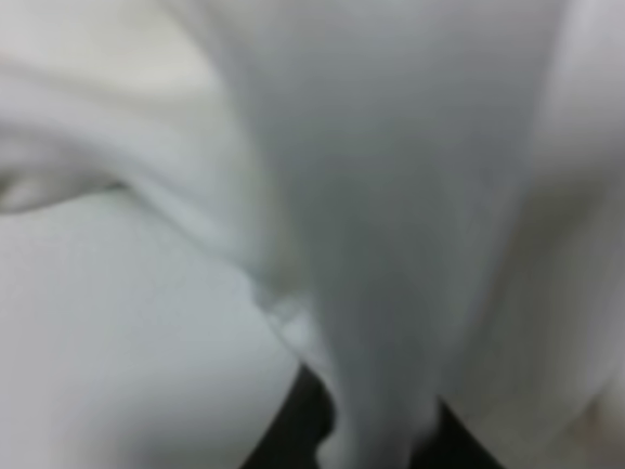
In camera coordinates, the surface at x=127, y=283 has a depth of 5.1 in.
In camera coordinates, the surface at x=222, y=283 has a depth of 5.2 in.
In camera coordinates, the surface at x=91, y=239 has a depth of 5.1 in.
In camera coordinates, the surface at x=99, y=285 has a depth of 5.1 in.
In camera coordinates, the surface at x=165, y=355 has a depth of 5.2 in.
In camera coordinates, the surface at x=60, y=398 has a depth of 5.1 in.
